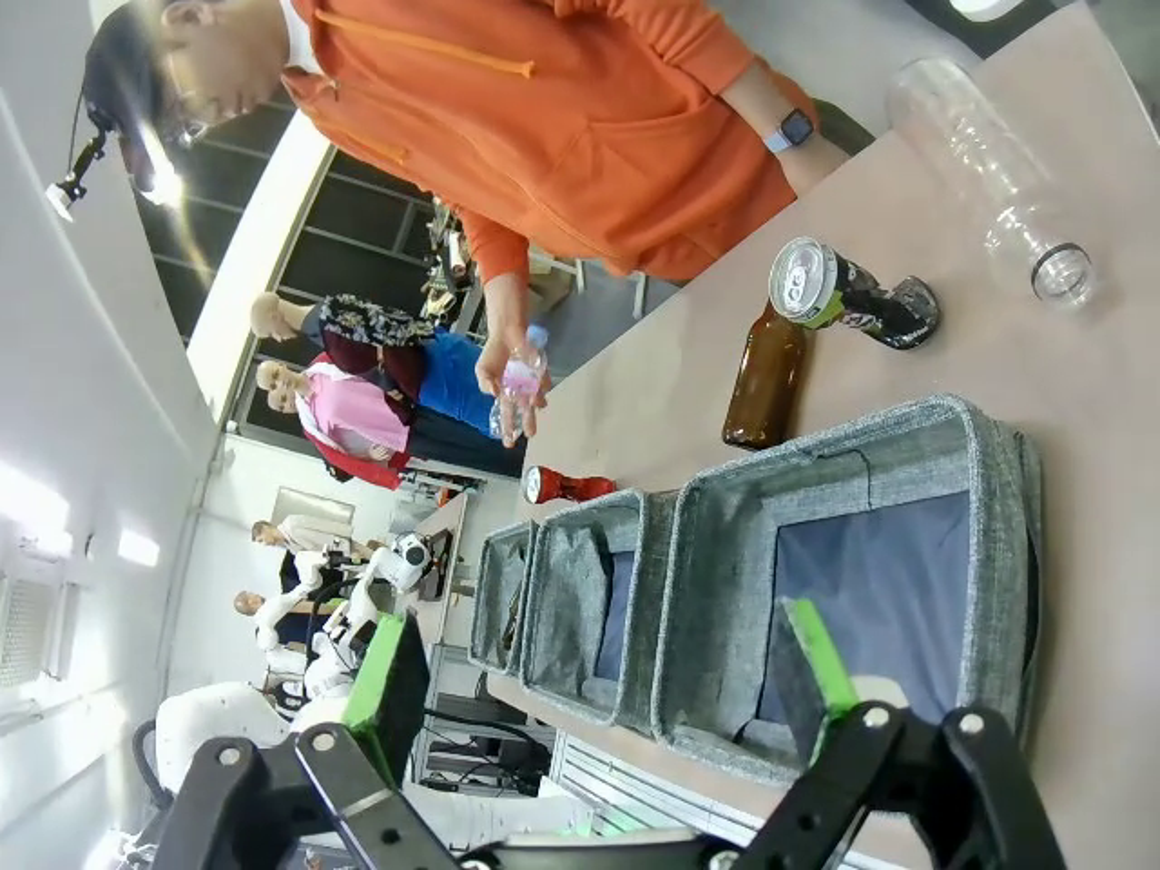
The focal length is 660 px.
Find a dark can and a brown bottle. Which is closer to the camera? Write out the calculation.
Dark can: at (820, 289), depth ≈ 38.8 cm
Brown bottle: at (763, 390), depth ≈ 56.0 cm
Compare the depths: 38.8 < 56.0
Closer to the camera: dark can
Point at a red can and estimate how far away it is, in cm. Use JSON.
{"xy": [546, 484], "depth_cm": 85.0}
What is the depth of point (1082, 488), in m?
0.294
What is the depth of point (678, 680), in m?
0.509
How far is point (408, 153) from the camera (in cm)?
76.6
